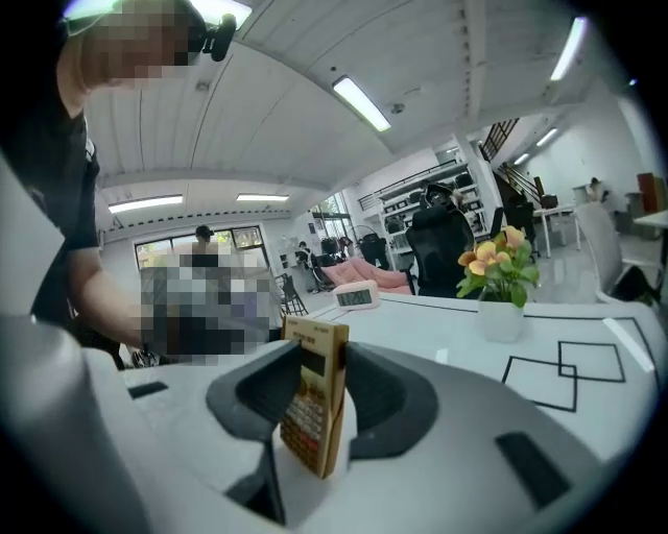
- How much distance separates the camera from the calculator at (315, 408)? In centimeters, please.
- That's 9.2cm.
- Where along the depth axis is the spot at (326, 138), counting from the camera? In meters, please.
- It's roughly 2.145m from the lens.
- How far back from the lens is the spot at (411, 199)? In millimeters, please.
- Close to 2651mm.
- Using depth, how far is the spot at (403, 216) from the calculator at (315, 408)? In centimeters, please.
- I get 334.1cm.
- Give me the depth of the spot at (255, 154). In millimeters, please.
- It's roughly 2092mm from the lens.
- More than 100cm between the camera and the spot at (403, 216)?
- Yes.
